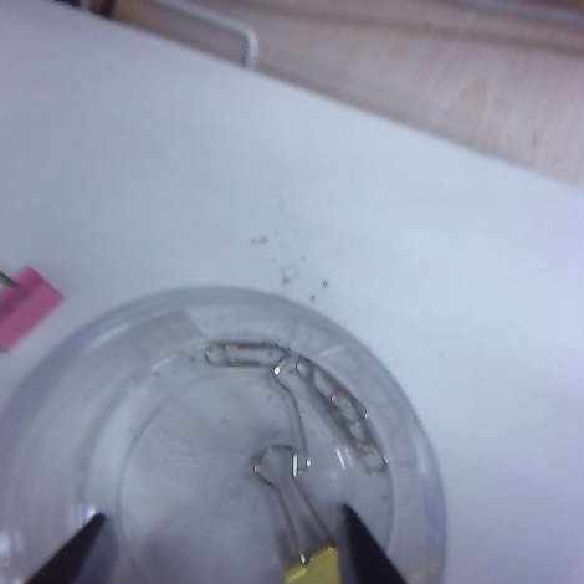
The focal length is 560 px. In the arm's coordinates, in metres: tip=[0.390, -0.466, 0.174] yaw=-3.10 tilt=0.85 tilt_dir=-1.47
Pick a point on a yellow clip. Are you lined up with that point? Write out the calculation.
Yellow clip: pixel (307, 577)
Spot straight below the gripper: (267, 513)
Gap right in the picture ≈ 0.012 m
Gap up in the picture ≈ -0.018 m
Picture right, in the arm's axes = (cos(yaw), sin(yaw)) = (cos(-3.10), sin(-3.10)) = (-0.999, -0.042)
Picture up, in the arm's axes = (-sin(yaw), cos(yaw)) = (0.042, -0.999)
Move = gap right · picture right + gap up · picture up = 0.012 · (-0.999, -0.042) + (-0.018) · (0.042, -0.999) = (-0.013, 0.017) m
Target = tip + move = (0.390, -0.466) + (-0.013, 0.017) = (0.377, -0.449) m
Distance to move = √((-0.013)² + 0.017²) = 0.021 m
Lined up (within 0.02 m)? 0.021 ≥ 0.02, so no
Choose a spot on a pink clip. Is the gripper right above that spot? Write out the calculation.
Pink clip: pixel (9, 316)
Spot straight below the gripper: (267, 513)
Gap right in the picture ≈ -0.086 m
Gap up in the picture ≈ 0.059 m
Picture right, in the arm's axes = (cos(yaw), sin(yaw)) = (cos(-3.10), sin(-3.10)) = (-0.999, -0.042)
Picture up, in the arm's axes = (-sin(yaw), cos(yaw)) = (0.042, -0.999)
Move = gap right · picture right + gap up · picture up = -0.086 · (-0.999, -0.042) + 0.059 · (0.042, -0.999) = (0.088, -0.055) m
Target = tip + move = (0.390, -0.466) + (0.088, -0.055) = (0.478, -0.521) m
Distance to move = √(0.088² + (-0.055)²) = 0.104 m
Lined up (within 0.02 m)? 0.104 ≥ 0.02, so no
